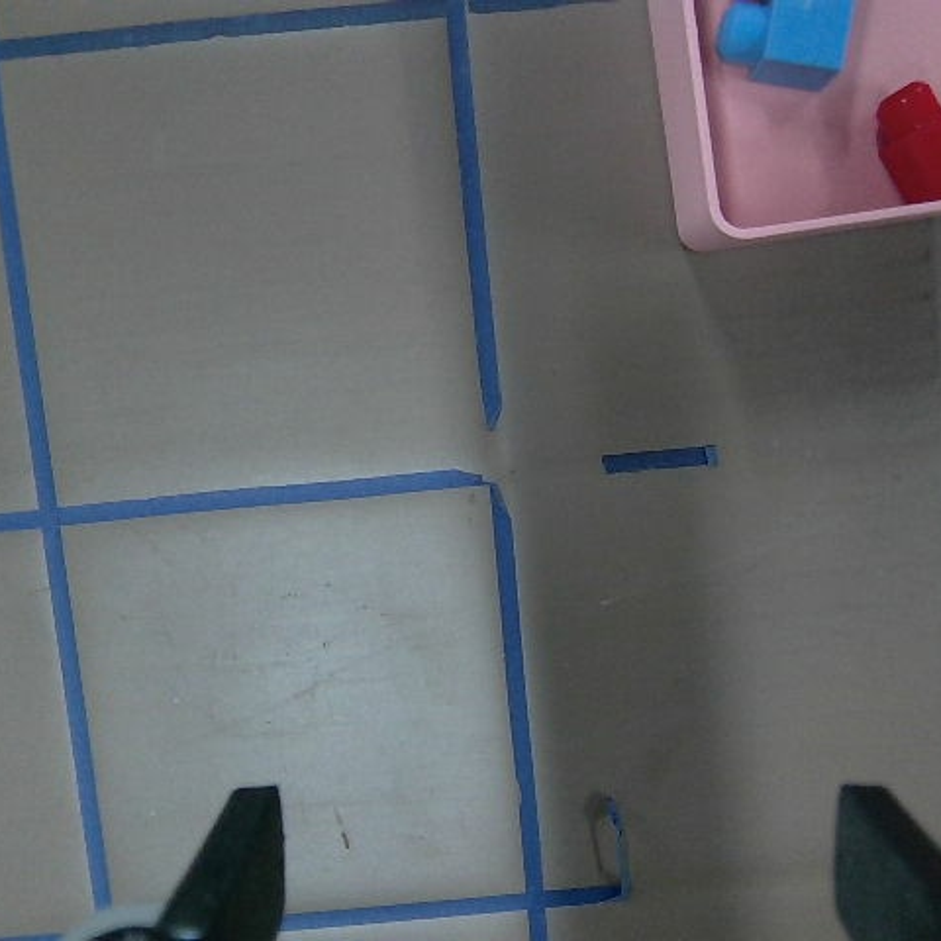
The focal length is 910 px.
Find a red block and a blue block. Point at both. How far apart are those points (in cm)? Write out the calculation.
Red block: at (932, 151), depth: about 43.4 cm
Blue block: at (792, 40), depth: about 42.6 cm
Offset across the image: about 8.5 cm
Depth offset = 43.4 - 42.6 = 0.8 cm
Total distance = sqrt(offset across the image^2 + depth offset^2) = sqrt(8.5^2 + 0.8^2) = 8.5 cm
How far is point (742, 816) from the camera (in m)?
0.50
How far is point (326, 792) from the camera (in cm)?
49.8
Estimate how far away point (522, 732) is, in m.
0.49
